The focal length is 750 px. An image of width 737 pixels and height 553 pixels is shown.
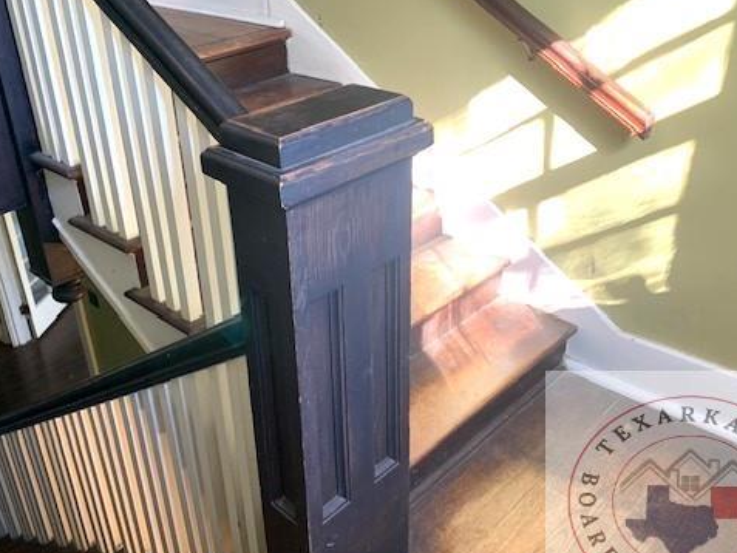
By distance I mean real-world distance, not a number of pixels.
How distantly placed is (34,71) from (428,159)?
3.79 feet

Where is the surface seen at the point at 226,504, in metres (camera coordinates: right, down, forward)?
(-0.30, 0.48, 1.59)

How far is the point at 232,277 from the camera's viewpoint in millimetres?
1512

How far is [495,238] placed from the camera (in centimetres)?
228

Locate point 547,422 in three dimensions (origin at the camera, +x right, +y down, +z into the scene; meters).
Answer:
(0.47, 0.38, 2.00)

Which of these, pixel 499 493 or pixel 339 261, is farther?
pixel 499 493

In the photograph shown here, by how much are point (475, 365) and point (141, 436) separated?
87cm

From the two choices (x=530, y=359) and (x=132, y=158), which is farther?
(x=530, y=359)

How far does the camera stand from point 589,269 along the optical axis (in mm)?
2110

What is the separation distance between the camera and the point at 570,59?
1818 mm

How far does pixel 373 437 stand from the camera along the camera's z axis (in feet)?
4.29

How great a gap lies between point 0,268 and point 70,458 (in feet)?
13.8

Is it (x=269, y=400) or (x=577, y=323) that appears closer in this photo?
(x=269, y=400)

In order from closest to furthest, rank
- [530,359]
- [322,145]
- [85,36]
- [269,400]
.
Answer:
[322,145] → [269,400] → [85,36] → [530,359]

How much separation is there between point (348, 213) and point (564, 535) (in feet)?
3.24

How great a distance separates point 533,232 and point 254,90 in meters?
1.02

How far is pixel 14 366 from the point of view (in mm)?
5741

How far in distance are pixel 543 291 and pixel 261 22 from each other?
1334 mm

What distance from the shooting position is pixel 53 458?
91.2 inches

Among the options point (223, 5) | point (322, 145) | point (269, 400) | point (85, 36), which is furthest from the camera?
point (223, 5)

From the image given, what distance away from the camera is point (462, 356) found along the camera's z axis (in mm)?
2058

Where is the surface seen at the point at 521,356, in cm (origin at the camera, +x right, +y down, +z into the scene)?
(41, 21, 205)

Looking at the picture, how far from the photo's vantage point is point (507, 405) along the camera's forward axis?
2026mm
